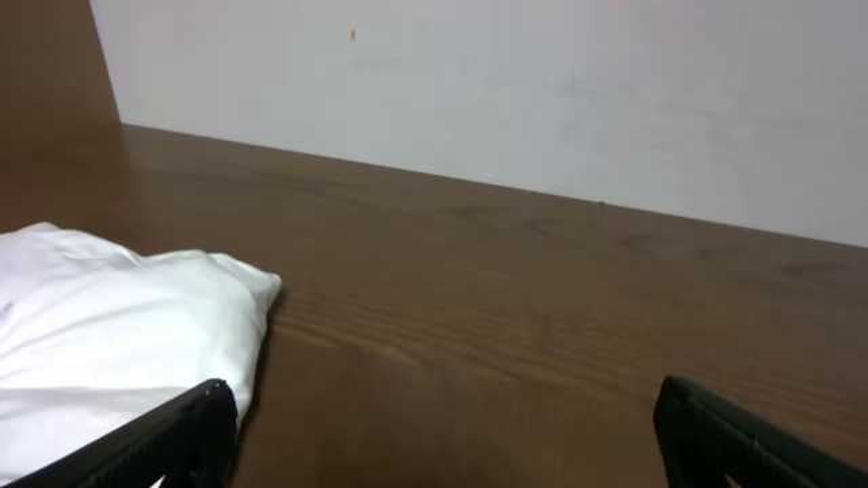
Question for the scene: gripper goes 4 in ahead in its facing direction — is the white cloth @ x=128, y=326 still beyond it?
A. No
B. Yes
B
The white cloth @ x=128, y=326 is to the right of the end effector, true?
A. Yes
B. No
B
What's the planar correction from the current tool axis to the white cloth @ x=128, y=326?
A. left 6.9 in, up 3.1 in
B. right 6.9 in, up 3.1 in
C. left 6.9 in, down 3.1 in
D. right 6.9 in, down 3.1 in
C
